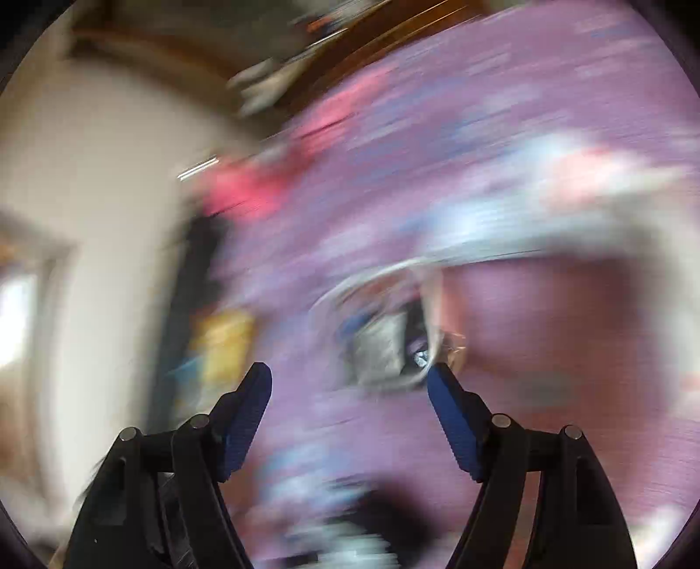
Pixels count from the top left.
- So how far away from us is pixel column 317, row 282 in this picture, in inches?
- approximately 10.5 in
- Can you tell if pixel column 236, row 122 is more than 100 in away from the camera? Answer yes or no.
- no
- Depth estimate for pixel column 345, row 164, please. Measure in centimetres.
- approximately 32.3 cm
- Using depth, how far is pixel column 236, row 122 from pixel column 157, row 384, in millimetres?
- approximately 1546 mm
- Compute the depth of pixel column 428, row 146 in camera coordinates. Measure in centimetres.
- approximately 22.2 cm
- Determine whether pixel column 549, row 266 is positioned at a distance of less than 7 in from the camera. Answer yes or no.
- yes
